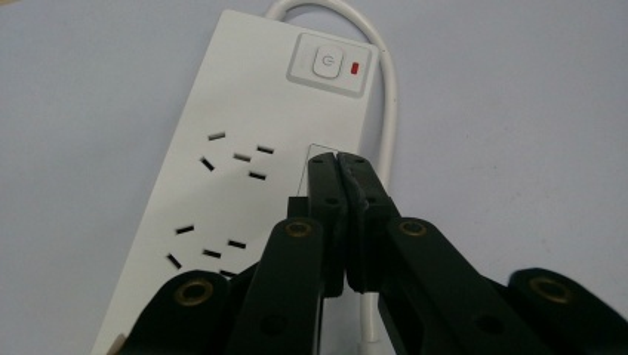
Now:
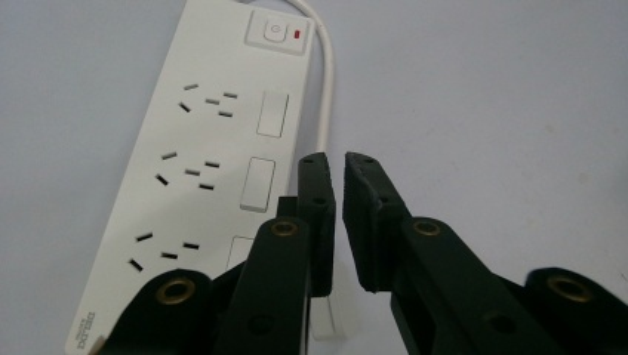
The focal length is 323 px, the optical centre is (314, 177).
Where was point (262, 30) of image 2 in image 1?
[311, 62]
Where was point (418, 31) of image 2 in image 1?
[507, 59]
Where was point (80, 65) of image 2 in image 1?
[94, 94]
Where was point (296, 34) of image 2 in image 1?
[354, 68]
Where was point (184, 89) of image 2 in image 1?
[209, 138]
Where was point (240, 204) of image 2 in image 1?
hidden
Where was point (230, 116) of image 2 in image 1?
[264, 176]
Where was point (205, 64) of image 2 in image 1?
[236, 105]
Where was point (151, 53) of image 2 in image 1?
[176, 81]
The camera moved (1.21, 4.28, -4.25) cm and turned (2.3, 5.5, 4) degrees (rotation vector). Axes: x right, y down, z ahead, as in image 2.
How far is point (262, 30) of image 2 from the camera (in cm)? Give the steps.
Same point in image 1: (311, 62)
Lens distortion: small
Without the rotation = (311, 62) rotated by (-2.3, -5.5, -4) degrees = (273, 77)
Shift in y = 77 - 30 = 47 px
Pixels from centre = 77 - 177 = -100 px
Depth = (focal length * move down - pixels from centre * move ahead) / shift = (323 * 4.28 - (-100) * (-4.25)) / 47 = (1382.44 - 425) / 47 = 957.44 / 47 = 20.4 cm
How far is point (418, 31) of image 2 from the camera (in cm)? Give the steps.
Same point in image 1: (507, 59)
Lens distortion: small
Without the rotation = (507, 59) rotated by (-2.3, -5.5, -4) degrees = (457, 68)
Shift in x = 457 - 418 = 39 px
Pixels from centre = 457 - 314 = 143 px
Depth = (focal length * move right - pixels from centre * move ahead) / shift = (323 * 1.21 - 143 * (-4.25)) / 39 = (390.83 - (-607.75)) / 39 = 998.58 / 39 = 25.6 cm
